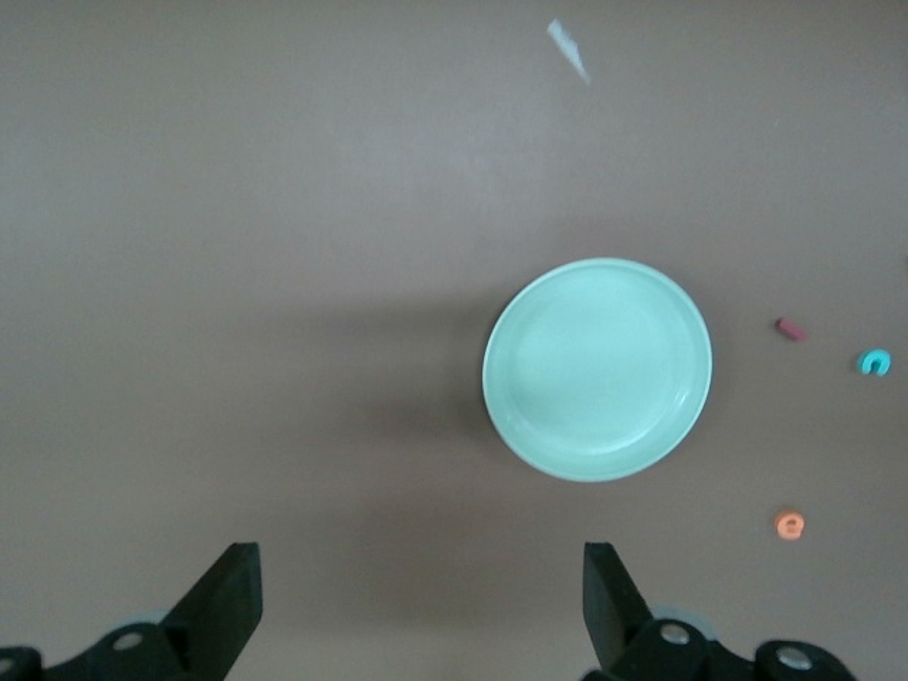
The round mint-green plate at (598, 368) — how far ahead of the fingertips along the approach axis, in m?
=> Around 0.33 metres
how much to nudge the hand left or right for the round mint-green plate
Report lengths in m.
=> 0.13 metres to the right
